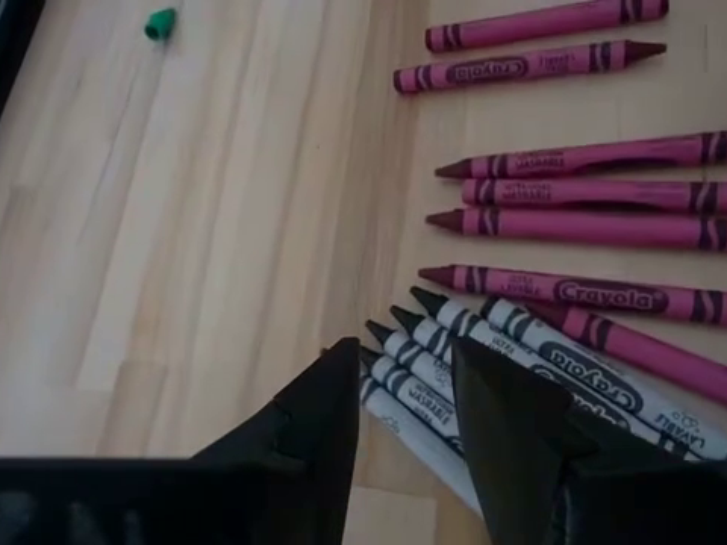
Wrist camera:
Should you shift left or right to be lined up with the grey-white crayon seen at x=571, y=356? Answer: right
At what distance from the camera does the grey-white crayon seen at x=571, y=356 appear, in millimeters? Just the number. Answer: 134
